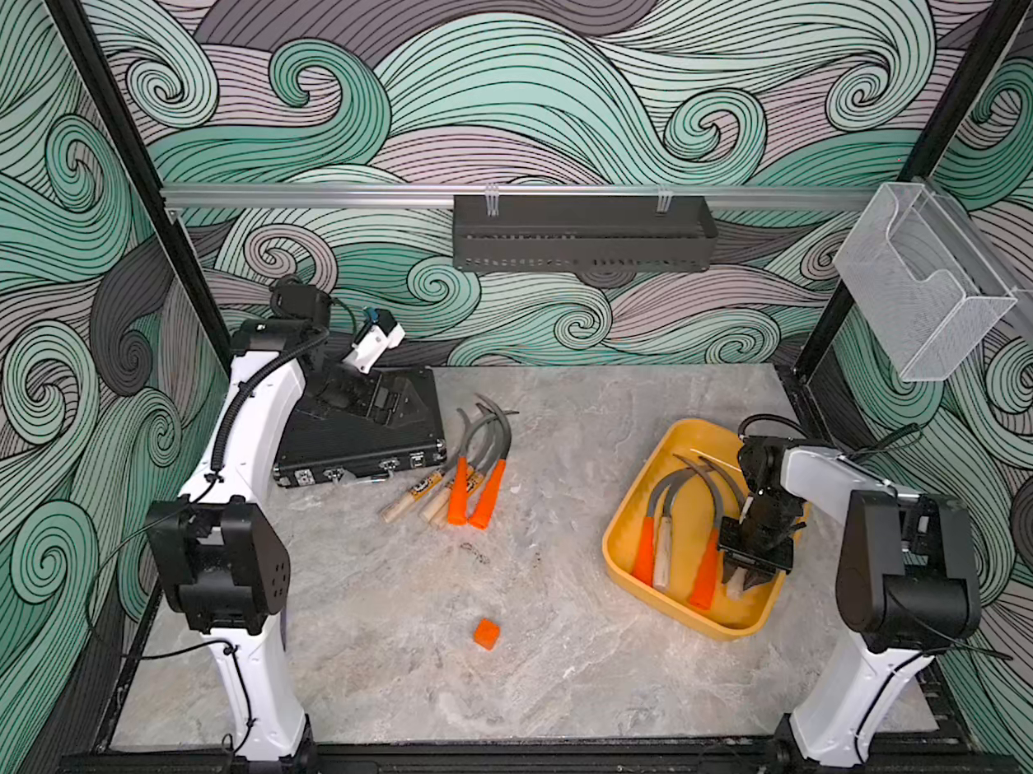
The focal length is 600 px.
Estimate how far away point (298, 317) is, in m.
0.703
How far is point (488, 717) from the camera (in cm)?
81.3
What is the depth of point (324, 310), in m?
0.747
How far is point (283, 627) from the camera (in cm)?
88.7
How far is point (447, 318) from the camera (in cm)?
118.8
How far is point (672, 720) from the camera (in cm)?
81.0
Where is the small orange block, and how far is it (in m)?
(484, 635), 0.860 m
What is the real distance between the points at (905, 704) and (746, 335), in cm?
69.5
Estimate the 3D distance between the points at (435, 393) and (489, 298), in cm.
21.4
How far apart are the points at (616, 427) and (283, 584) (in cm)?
72.8
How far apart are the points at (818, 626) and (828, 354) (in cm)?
56.7
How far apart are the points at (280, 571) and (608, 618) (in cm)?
53.2
